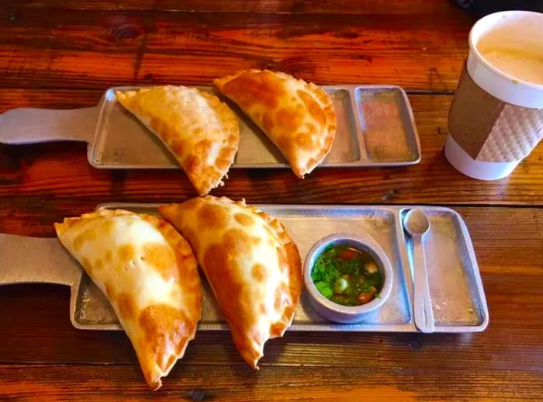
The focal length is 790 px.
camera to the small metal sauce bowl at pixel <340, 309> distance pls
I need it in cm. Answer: 55.8 centimeters
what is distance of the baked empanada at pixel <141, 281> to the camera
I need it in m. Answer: 0.569 meters
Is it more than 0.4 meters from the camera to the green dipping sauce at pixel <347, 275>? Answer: yes
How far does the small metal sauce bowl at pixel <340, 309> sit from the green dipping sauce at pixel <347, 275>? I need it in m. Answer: 0.035 meters
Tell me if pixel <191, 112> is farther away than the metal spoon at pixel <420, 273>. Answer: yes
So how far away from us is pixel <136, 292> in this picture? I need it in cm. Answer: 56.5 centimeters
